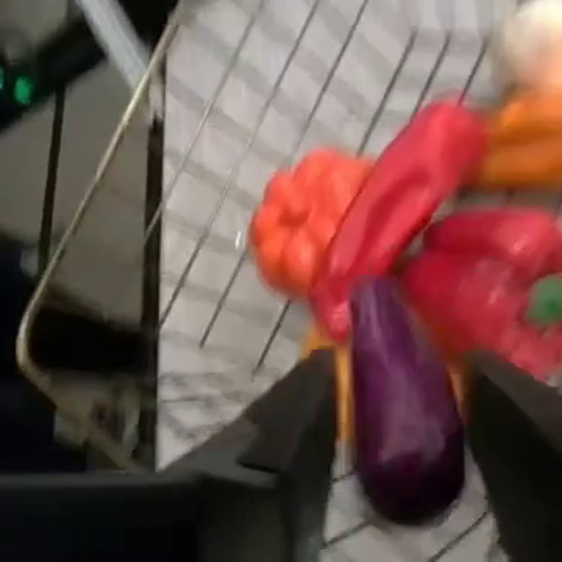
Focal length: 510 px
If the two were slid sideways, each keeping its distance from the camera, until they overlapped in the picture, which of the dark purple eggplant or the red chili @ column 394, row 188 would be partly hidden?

The red chili

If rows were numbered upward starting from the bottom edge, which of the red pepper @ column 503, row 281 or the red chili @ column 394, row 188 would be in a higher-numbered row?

The red chili

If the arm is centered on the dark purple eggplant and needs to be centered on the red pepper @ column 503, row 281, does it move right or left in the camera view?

Right

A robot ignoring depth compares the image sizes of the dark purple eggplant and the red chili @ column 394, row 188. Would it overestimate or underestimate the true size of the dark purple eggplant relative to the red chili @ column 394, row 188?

Overestimate

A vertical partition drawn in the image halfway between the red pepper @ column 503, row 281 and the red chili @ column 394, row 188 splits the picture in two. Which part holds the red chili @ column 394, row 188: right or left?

Left

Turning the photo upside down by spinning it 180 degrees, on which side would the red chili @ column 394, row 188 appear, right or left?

Left

